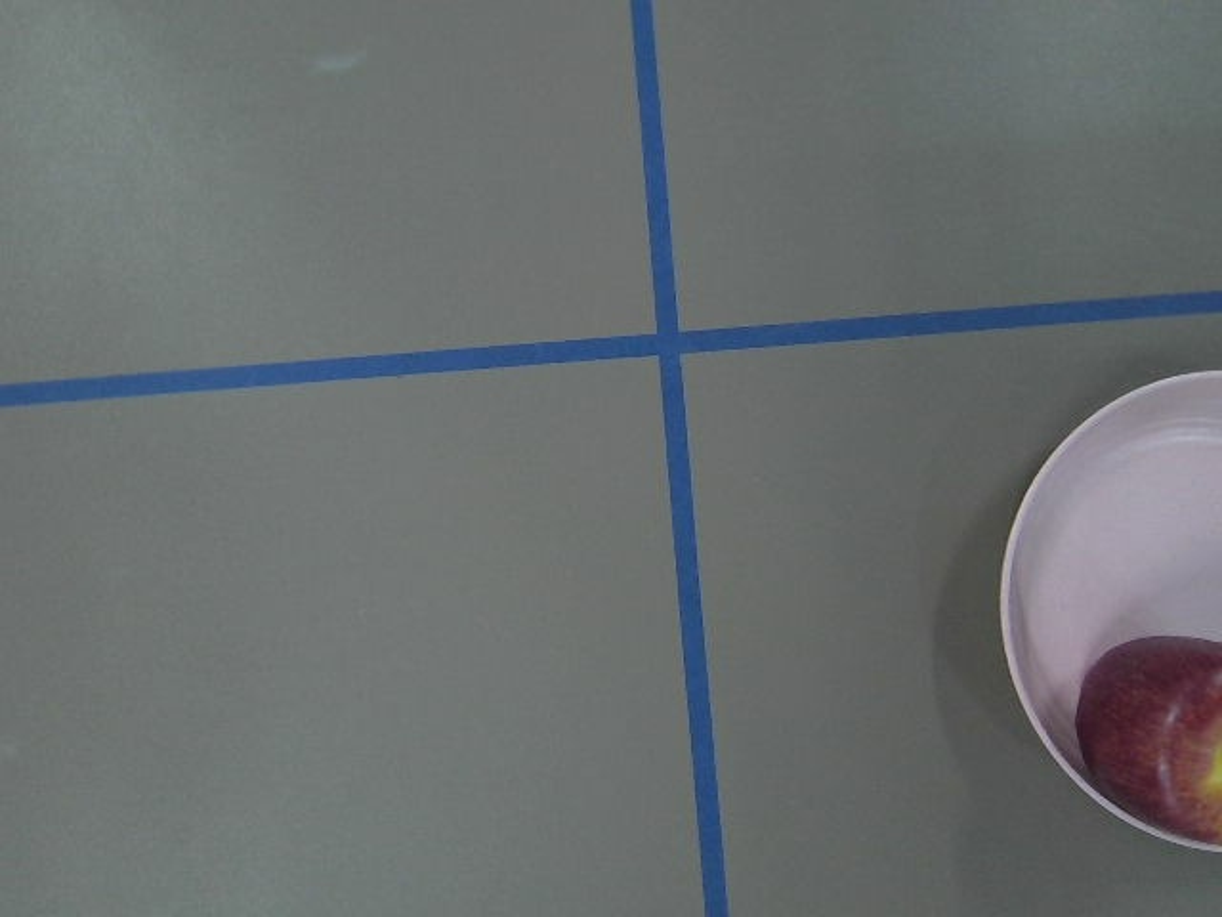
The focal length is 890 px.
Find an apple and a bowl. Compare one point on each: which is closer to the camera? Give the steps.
Apple: pixel (1148, 721), depth: about 32.9 cm
Bowl: pixel (1114, 549), depth: about 39.1 cm
Compare the depths: 32.9 < 39.1
Closer: apple
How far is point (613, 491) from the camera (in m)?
0.40
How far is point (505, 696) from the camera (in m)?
0.39
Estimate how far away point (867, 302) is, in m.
0.41
